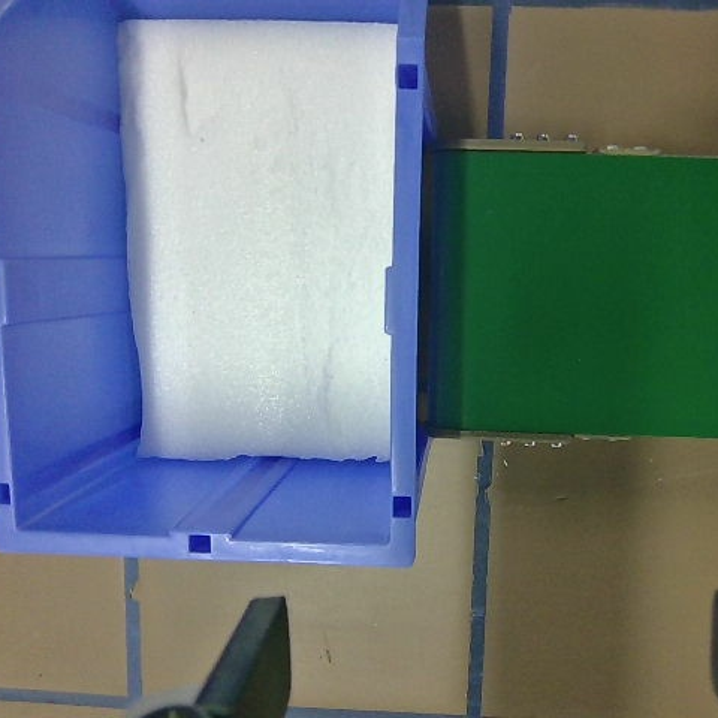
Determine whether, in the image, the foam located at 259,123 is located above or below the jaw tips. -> In the image, the foam located at 259,123 is above the jaw tips.
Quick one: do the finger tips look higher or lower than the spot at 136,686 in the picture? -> The finger tips are higher in the picture.
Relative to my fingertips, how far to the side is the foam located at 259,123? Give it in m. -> About 0.117m left, I think.
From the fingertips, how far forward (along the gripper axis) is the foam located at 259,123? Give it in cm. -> Approx. 25.5cm.
